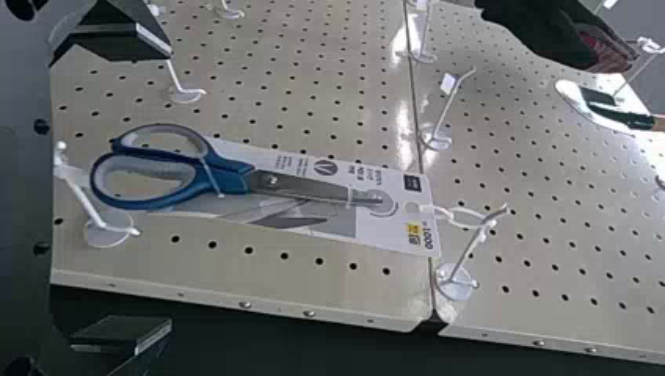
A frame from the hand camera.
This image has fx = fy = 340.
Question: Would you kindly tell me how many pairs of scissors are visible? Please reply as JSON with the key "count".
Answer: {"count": 1}

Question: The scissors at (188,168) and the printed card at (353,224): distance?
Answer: 10.4 cm

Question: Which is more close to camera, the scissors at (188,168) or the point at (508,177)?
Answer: the scissors at (188,168)

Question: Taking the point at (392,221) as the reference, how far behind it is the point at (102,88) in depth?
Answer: 13.4 cm

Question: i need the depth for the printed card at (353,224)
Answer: 20.4 cm

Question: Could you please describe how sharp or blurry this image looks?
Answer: Slightly soft and grainy

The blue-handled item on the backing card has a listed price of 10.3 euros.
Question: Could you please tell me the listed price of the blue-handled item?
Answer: The listed price of the blue-handled item is 10.3 euros.

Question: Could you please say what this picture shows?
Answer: A pair of blue-handled scissors on a printed backing card hangs from a white hook on a beige perforated panel, with other white hooks and dark gripper parts around it.

